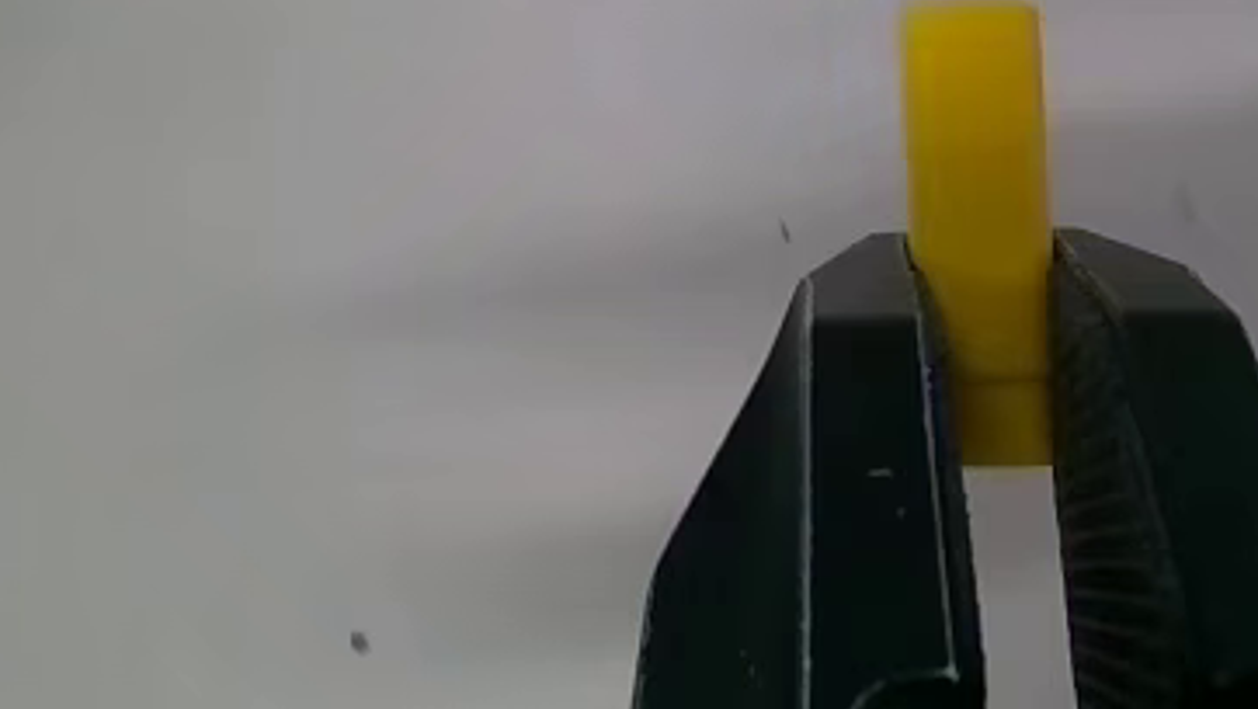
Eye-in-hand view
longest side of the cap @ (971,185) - 3 cm
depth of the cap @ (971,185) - 9 cm
